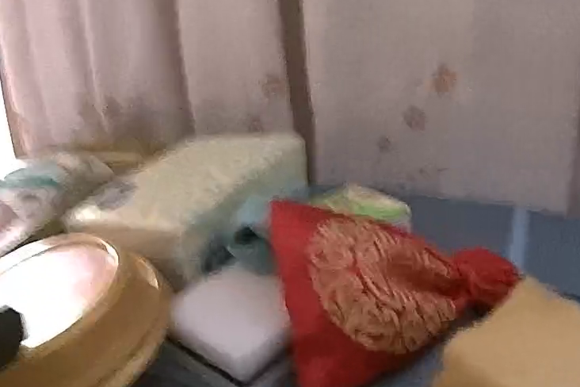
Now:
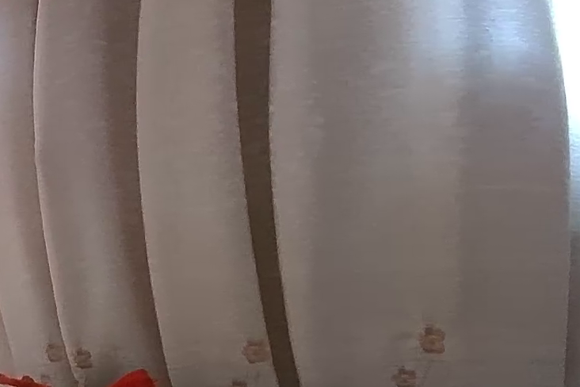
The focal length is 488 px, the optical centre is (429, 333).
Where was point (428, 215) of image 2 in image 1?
out of view
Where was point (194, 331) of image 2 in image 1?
[218, 74]
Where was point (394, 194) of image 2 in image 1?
out of view
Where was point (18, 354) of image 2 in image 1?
[53, 119]
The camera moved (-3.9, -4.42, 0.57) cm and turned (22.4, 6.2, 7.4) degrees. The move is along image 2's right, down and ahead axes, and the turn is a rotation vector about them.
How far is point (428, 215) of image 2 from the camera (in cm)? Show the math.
In image 1: out of view, so can't triangulate
Depth ≈ 29.1 cm
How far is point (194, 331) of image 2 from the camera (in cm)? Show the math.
In image 1: (218, 74)
Lens distortion: too large to triangulate
Depth ≈ 32.8 cm
